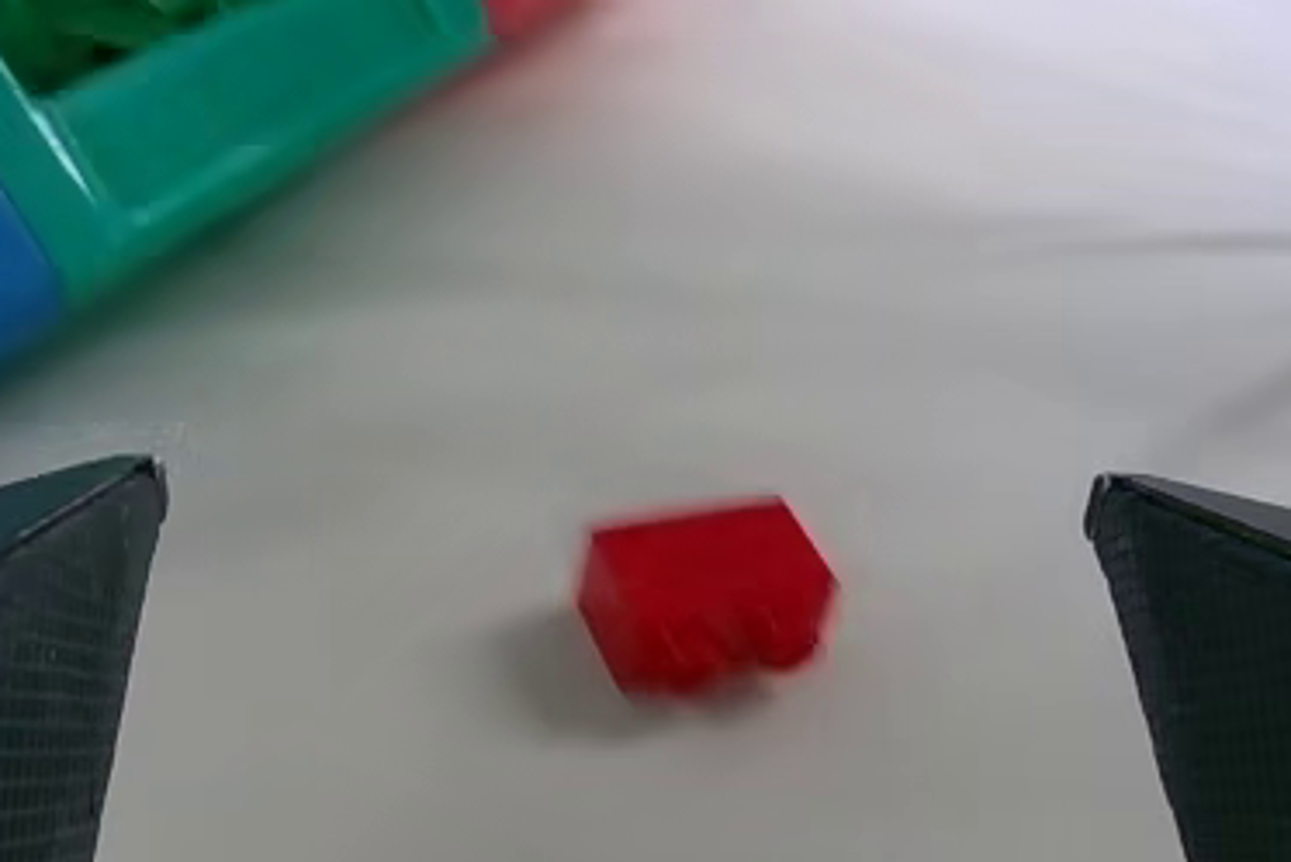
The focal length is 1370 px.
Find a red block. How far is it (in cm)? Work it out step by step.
Position in the image: (693, 597)
Edge pixels: (588, 620), (834, 579)
Size in pixels = √((834 - 588)² + (620 - 579)²) = 249 px
Actual size ≈ 3.5 cm
Depth = focal length · actual size / size in pixels = 1370 · 3.5 / 249 = 19.3 cm
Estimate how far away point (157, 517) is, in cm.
10.2
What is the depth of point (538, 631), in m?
0.193
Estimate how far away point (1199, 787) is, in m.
0.087
